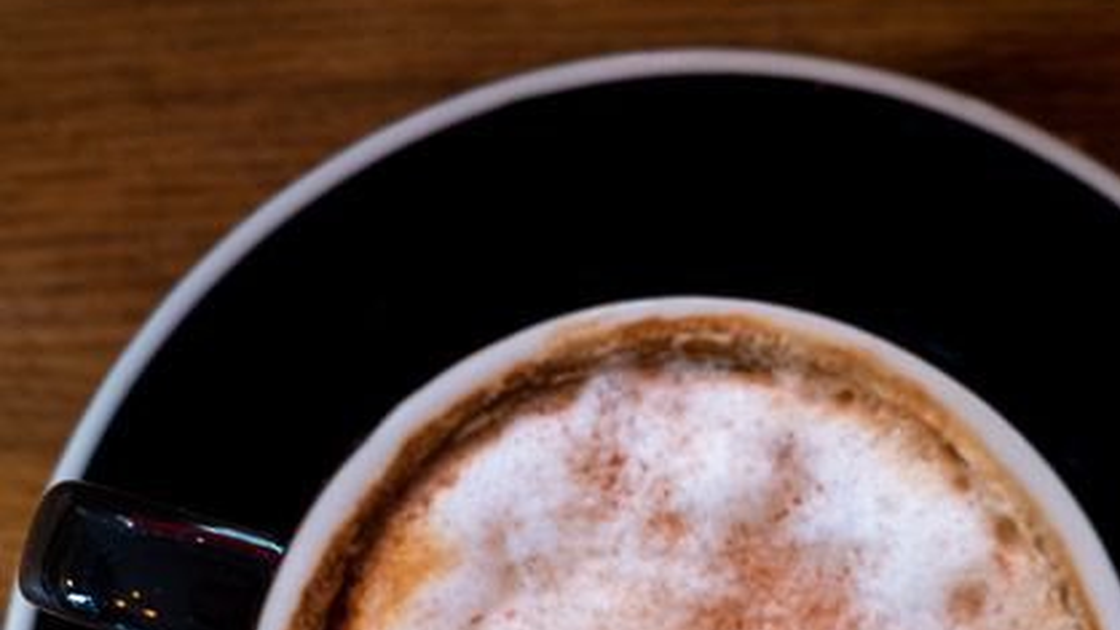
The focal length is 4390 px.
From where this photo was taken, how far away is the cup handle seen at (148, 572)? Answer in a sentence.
It's about 0.423 m away.
